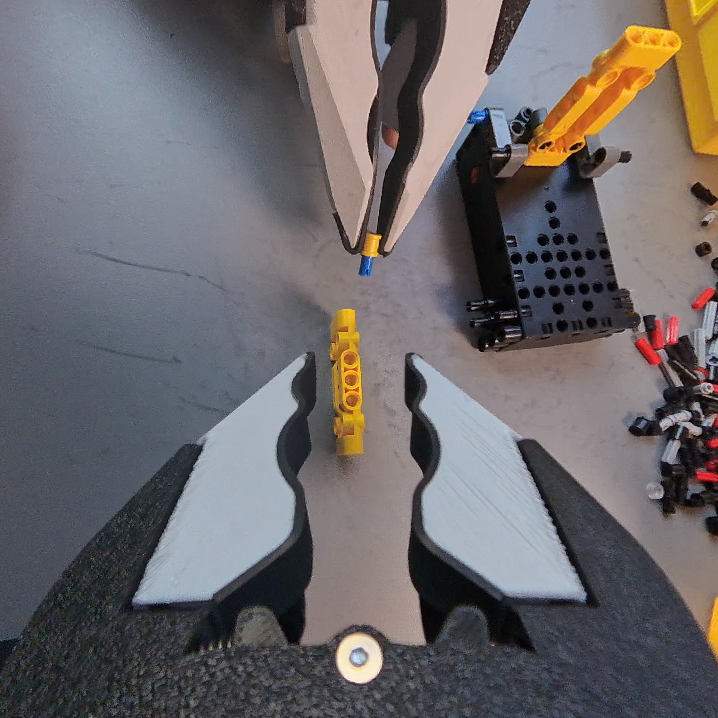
Can you tell how much farther the camera is from the point at [238, 221] than from the point at [353, 159]? (Unit: inches) Reply in plain English. Approximately 1.8 inches.
Can you tell how much farther the camera is from the point at [570, 445] than from the point at [308, 38]? (Unit: inches) Reply in plain English. Approximately 2.8 inches.
Can you tell how much farther the camera is from the point at [534, 98] than from the point at [129, 322]? (Unit: inches) Reply in plain English. Approximately 3.0 inches.
Find the distance between the point at [157, 342] and the camera. (Unit: inches) Reply in plain English. I'd estimate 6.5 inches.
